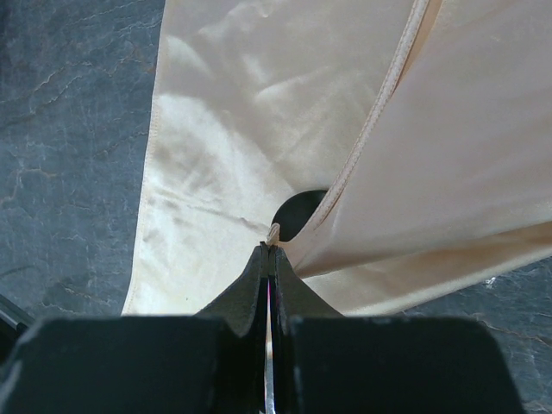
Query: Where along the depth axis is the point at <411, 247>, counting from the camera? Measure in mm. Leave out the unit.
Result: 174
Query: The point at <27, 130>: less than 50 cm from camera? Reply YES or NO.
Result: YES
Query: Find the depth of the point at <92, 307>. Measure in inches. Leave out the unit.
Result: 13.4
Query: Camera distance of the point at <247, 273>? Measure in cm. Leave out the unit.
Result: 10.9
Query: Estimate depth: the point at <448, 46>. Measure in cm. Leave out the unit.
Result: 16.6
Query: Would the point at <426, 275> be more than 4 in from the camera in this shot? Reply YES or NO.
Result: YES
